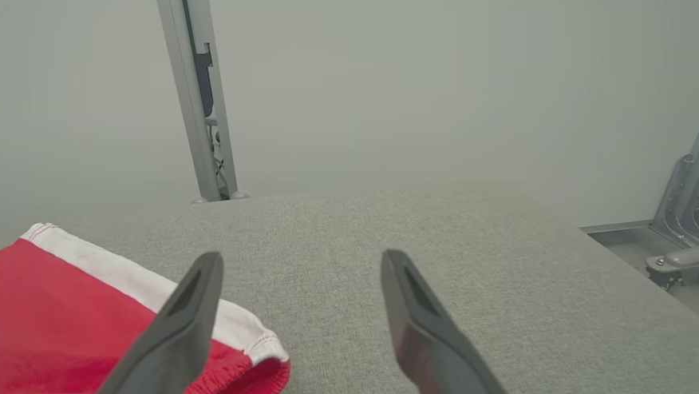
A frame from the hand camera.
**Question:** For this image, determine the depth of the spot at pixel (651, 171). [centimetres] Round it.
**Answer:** Depth: 90 cm.

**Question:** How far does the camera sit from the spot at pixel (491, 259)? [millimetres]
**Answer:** Roughly 325 mm.

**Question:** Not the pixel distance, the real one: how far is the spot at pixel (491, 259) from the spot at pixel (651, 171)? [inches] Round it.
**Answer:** Just about 31 in.

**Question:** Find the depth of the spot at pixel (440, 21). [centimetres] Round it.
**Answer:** Around 68 cm.

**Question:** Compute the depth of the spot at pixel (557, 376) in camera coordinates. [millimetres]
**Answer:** The camera is 223 mm from the spot at pixel (557, 376).

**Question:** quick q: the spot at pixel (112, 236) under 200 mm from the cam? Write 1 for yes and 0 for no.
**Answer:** 0

